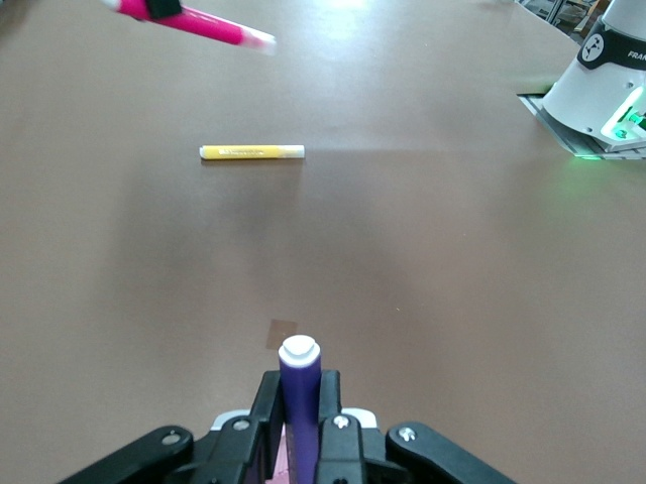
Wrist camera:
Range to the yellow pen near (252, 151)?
~50.6 centimetres

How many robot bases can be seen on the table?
Just one

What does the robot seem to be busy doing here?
Handling coloured markers

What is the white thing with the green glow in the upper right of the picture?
It is the base of a robot arm.

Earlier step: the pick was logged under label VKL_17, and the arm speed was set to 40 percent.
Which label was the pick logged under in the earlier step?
The pick was logged under label VKL_17.

